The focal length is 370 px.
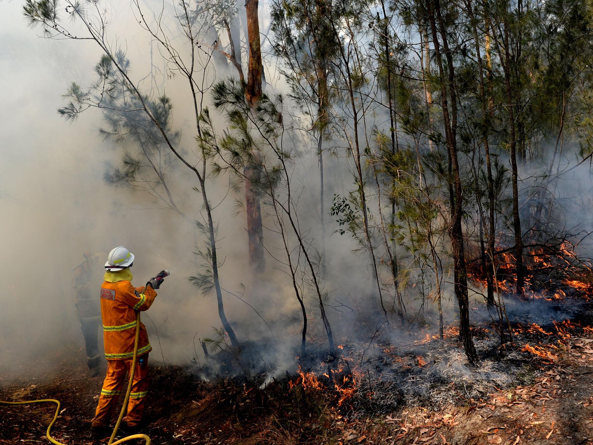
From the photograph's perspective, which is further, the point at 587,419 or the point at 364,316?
the point at 364,316

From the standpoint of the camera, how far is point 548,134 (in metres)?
7.62

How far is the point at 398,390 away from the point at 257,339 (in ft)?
8.29

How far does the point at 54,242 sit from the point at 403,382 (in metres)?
8.26

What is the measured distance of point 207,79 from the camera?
10.3 metres

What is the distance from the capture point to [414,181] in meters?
5.23

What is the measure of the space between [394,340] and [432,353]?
76 centimetres

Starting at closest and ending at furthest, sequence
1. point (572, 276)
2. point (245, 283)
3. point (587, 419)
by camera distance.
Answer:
1. point (587, 419)
2. point (572, 276)
3. point (245, 283)

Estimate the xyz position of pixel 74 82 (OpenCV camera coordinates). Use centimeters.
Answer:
(-487, -307, 816)

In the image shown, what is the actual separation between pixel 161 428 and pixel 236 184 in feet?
11.6

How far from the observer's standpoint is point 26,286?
834cm

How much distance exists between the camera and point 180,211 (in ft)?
30.0

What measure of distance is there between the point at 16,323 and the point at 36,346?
966 mm

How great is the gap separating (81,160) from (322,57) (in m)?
6.39

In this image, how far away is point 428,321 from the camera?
604 cm

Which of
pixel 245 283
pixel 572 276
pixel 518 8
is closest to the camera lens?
pixel 518 8

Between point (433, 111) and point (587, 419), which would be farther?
point (433, 111)

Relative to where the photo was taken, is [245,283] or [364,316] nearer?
[364,316]

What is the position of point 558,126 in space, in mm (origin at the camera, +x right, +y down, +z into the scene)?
(4989, -1827, 7064)

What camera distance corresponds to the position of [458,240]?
452 cm

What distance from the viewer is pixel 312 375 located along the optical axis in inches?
199

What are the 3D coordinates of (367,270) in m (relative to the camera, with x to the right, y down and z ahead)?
(1.46, 0.98, 7.67)

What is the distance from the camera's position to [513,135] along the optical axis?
5304 mm
